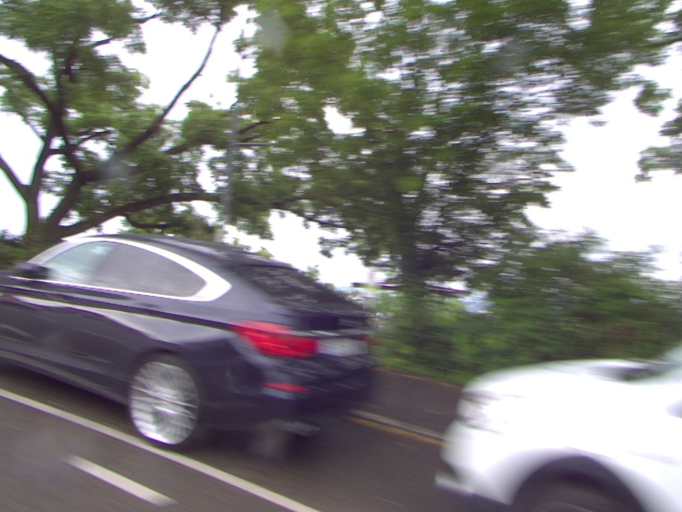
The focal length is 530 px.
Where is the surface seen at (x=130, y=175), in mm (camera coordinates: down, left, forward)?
(-2077, 5614, 14719)

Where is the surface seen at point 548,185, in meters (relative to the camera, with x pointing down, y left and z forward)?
(-1.22, -3.74, 9.36)

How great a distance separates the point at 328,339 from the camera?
4.10 metres

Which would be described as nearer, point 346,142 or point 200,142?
point 346,142

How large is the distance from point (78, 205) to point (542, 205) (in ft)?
43.9

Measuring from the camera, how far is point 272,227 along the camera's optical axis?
2141 centimetres

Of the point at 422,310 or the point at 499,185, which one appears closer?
the point at 422,310

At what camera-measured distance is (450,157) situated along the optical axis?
23.9 ft

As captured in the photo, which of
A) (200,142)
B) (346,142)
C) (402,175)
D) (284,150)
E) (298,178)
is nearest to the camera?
(346,142)

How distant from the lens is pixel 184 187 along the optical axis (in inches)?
655

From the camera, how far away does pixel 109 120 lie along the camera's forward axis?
16616mm

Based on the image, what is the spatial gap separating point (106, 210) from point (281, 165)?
9.64 meters

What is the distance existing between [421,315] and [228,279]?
445 centimetres

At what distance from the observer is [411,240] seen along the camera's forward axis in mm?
8229

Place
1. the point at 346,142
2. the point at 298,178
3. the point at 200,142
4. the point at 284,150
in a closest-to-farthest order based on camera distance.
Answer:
the point at 346,142 → the point at 284,150 → the point at 298,178 → the point at 200,142

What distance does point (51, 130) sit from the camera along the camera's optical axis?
1551cm

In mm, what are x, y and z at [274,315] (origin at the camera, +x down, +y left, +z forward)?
(409, 471, 3810)

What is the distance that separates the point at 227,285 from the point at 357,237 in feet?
49.5

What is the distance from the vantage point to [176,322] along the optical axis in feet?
13.3

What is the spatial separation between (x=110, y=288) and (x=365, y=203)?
610cm

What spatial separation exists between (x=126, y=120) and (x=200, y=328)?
1529 centimetres

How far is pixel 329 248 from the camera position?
1818cm

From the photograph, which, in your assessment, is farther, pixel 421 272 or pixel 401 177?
pixel 421 272
